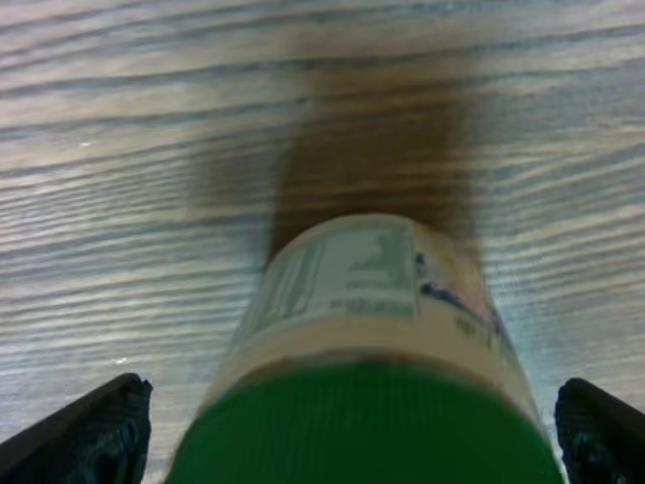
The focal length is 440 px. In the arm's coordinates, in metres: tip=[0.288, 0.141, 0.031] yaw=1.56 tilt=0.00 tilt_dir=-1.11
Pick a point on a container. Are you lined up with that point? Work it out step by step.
Container: pixel (370, 389)
Spot straight below the gripper: (365, 300)
Offset right in the image ≈ 0.002 m
Offset up in the image ≈ 0.028 m, after correcting for the viewing angle (in raw pixels, the point is below the landing spot)
Image right, in the arm's axes = (cos(yaw), sin(yaw)) = (cos(1.56), sin(1.56)) = (0.011, 1.000)
Image up, in the arm's axes = (-sin(yaw), cos(yaw)) = (-1.000, 0.011)
Move = offset right · image right + offset up · image up = 0.002 · (0.011, 1.000) + 0.028 · (-1.000, 0.011) = (-0.028, 0.002) m
Target = tip + move = (0.288, 0.141) + (-0.028, 0.002) = (0.260, 0.143) m
Distance to move = √((-0.028)² + 0.002²) = 0.028 m
Lined up (within 0.02 m)? 0.028 ≥ 0.02, so no
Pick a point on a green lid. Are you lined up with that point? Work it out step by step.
Green lid: pixel (373, 422)
Spot straight below the gripper: (365, 300)
Offset right in the image ≈ 0.002 m
Offset up in the image ≈ 0.027 m, after correcting for the viewing angle (in raw pixels, the point is below the landing spot)
Image right, in the arm's axes = (cos(yaw), sin(yaw)) = (cos(1.56), sin(1.56)) = (0.011, 1.000)
Image up, in the arm's axes = (-sin(yaw), cos(yaw)) = (-1.000, 0.011)
Move = offset right · image right + offset up · image up = 0.002 · (0.011, 1.000) + 0.027 · (-1.000, 0.011) = (-0.027, 0.002) m
Target = tip + move = (0.288, 0.141) + (-0.027, 0.002) = (0.261, 0.143) m
Distance to move = √((-0.027)² + 0.002²) = 0.027 m
Lined up (within 0.02 m)? 0.027 ≥ 0.02, so no
